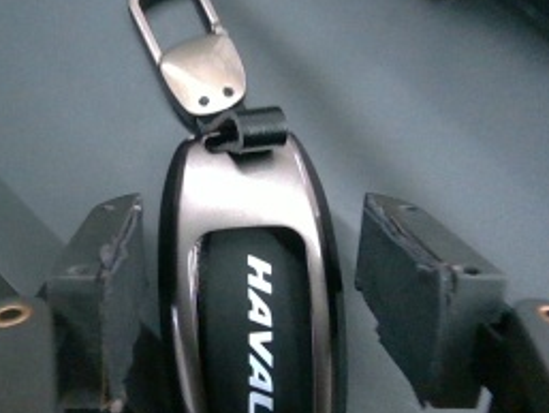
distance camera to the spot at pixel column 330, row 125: 126 millimeters.
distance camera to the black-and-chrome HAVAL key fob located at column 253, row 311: 88 millimeters.
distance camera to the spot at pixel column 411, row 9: 133 millimeters.
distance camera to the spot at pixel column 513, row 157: 130 millimeters.
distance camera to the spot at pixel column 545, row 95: 133 millimeters.
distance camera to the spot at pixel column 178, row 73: 121 millimeters.
